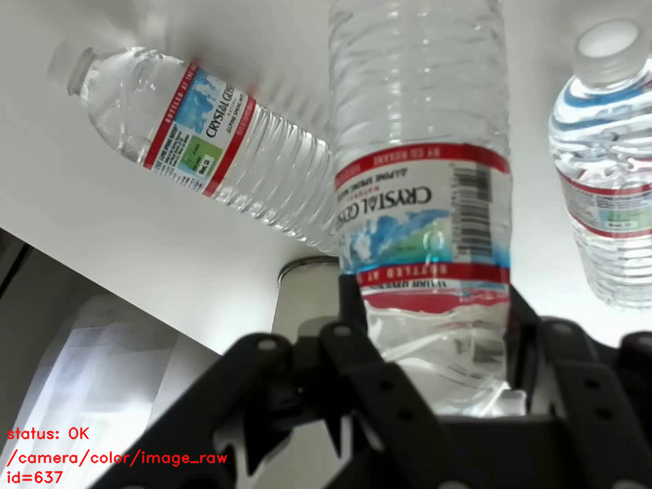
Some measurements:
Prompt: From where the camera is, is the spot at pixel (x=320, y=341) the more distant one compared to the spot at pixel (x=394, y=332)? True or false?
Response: False.

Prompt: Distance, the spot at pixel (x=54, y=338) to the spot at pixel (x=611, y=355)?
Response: About 1404 millimetres.

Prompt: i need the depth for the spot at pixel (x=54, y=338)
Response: About 1282 millimetres.

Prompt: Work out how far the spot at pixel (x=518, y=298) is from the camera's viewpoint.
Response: About 145 millimetres.

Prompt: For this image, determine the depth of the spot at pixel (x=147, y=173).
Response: About 388 millimetres.

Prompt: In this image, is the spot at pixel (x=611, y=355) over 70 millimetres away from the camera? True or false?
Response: True.

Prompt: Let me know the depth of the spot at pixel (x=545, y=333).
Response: About 123 millimetres.

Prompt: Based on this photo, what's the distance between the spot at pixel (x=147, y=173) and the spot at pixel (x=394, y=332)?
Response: About 294 millimetres.

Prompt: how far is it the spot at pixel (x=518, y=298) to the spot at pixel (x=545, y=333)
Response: About 23 millimetres.

